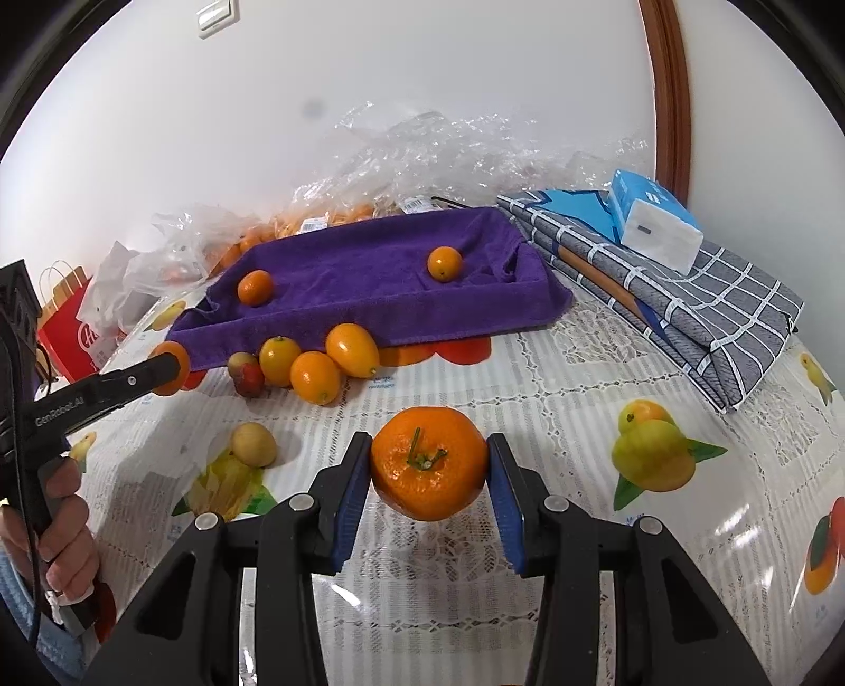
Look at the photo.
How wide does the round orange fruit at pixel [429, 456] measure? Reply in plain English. About 1.5in, judging by the image.
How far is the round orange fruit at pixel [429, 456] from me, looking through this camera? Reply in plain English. It's 3.8in away.
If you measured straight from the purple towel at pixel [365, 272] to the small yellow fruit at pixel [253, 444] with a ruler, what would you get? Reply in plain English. About 8.7in, straight-line.
